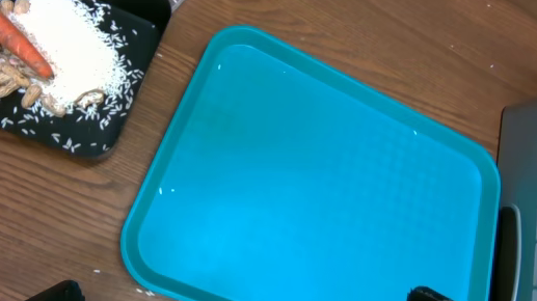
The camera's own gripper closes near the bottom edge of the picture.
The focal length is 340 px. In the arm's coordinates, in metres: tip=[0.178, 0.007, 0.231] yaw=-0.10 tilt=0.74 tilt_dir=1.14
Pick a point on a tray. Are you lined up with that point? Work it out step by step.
Tray: pixel (315, 207)
Going straight down, the gripper lands at: (171, 271)
Gap right in the image ≈ 0.151 m
Gap up in the image ≈ 0.069 m
Image right, in the arm's axes = (cos(yaw), sin(yaw)) = (cos(-0.10), sin(-0.10)) = (0.995, -0.100)
Image up, in the arm's axes = (-sin(yaw), cos(yaw)) = (0.100, 0.995)
Move = gap right × image right + gap up × image up = 0.151 × (0.995, -0.100) + 0.069 × (0.100, 0.995) = (0.157, 0.054) m
Goal = tip + move = (0.178, 0.007) + (0.157, 0.054) = (0.335, 0.061) m
Length of the move = √(0.157² + 0.054²) = 0.166 m
Lined up (within 0.02 m)? 0.166 ≥ 0.02, so no
